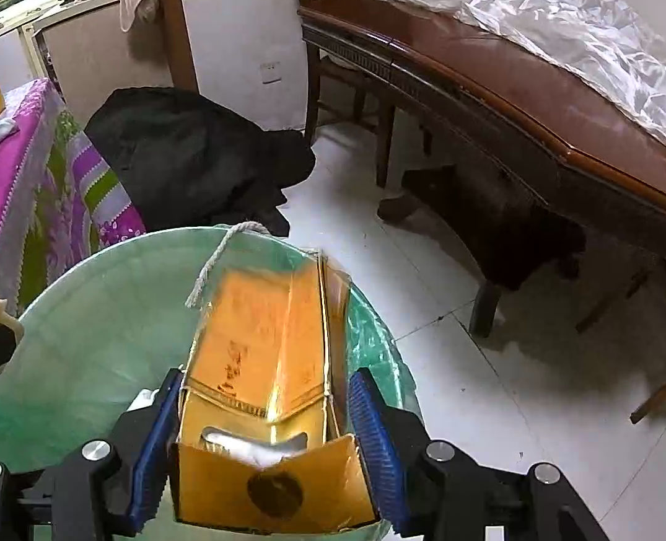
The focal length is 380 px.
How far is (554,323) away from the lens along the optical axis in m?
1.030

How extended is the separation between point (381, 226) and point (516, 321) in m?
0.553

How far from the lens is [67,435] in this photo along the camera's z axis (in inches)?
8.63

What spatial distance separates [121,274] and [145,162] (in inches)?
42.90

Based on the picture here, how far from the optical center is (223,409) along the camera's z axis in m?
0.099

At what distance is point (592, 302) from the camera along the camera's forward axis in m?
1.073

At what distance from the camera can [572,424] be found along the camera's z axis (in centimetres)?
82.7

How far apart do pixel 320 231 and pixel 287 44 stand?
0.823 m

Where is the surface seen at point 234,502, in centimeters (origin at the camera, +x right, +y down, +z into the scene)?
(-2.2, 5.7, 7.9)

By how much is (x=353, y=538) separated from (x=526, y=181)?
0.386m

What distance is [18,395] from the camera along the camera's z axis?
6.95 inches

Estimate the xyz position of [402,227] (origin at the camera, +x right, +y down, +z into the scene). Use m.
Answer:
(0.242, -0.149, 1.297)

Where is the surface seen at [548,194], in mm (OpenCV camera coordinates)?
(236, -81, 358)

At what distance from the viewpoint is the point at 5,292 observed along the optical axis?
0.801 ft

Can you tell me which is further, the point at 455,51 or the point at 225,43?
the point at 225,43

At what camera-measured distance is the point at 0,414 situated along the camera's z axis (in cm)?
15.6

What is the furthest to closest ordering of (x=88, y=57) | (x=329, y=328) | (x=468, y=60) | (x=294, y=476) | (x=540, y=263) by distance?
(x=88, y=57) → (x=540, y=263) → (x=468, y=60) → (x=329, y=328) → (x=294, y=476)

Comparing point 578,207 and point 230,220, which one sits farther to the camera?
point 230,220

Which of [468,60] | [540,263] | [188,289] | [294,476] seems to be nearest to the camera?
[294,476]

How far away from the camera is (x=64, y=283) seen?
0.694 feet

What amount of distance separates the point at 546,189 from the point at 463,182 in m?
0.802

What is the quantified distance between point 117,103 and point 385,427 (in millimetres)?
1653
